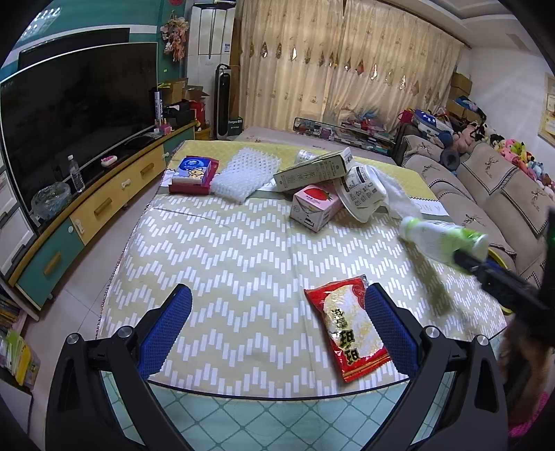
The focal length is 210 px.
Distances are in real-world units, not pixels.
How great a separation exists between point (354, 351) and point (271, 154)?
1.228ft

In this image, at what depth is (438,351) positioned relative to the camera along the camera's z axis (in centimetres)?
4.9

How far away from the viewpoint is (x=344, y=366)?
15.7 cm

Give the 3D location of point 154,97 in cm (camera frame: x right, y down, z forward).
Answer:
(-111.1, -120.8, 143.9)

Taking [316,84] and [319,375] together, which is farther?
[316,84]

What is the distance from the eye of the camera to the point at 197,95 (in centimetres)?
188.9

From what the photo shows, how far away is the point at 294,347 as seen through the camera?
181mm

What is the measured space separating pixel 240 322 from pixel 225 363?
4.6cm

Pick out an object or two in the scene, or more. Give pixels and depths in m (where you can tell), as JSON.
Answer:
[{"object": "red snack packet", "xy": [347, 330], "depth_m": 0.185}, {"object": "television", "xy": [76, 108]}, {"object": "pink strawberry carton", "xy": [314, 206], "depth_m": 0.284}, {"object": "bottle", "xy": [441, 238], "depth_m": 0.223}, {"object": "tissue pack", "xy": [193, 173], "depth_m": 0.326}, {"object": "white foam net sheet", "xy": [246, 172]}]

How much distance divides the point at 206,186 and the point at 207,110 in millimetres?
2361

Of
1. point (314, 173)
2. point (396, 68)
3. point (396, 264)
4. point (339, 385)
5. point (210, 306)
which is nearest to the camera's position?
point (339, 385)

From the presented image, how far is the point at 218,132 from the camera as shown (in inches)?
90.53

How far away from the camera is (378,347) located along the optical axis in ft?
0.58

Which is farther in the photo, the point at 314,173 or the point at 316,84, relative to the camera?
the point at 316,84

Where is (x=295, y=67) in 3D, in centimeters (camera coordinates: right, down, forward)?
(26.6, -211.3, 219.5)

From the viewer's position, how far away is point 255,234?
28.4 cm

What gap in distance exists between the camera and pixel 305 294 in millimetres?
225

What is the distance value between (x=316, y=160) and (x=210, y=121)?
241.1cm
